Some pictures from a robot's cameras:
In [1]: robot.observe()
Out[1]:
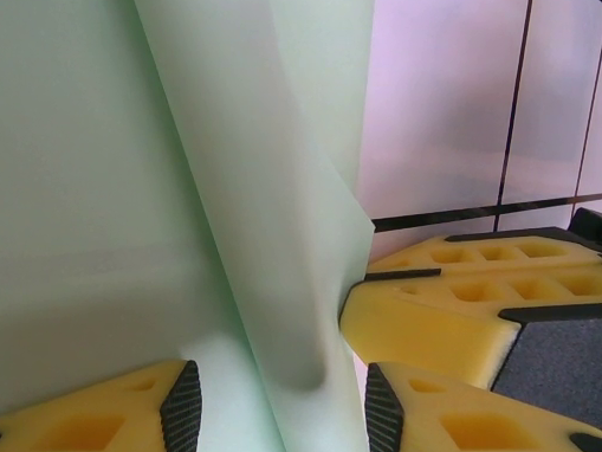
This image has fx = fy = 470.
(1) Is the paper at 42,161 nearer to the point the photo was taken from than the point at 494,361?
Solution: yes
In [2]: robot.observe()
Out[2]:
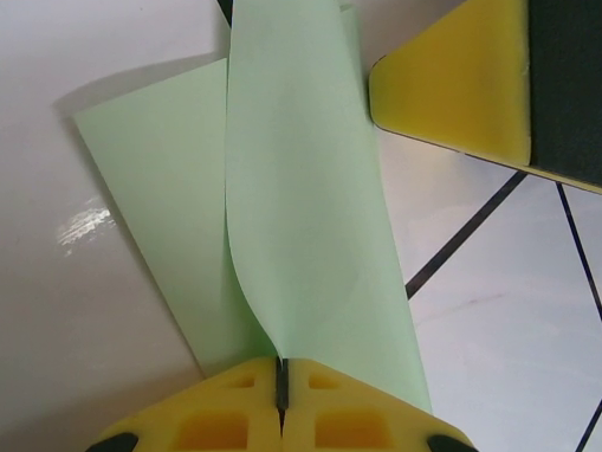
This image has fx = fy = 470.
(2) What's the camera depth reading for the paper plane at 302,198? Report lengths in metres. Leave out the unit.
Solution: 0.10
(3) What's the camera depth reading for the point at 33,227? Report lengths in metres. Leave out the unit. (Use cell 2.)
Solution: 0.07
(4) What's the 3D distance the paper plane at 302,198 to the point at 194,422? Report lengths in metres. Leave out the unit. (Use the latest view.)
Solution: 0.05
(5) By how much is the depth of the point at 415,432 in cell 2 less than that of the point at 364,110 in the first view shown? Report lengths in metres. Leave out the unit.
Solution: 0.05
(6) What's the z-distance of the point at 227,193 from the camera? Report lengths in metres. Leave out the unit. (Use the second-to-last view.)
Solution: 0.09
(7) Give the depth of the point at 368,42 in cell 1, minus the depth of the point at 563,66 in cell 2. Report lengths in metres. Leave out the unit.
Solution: 0.03
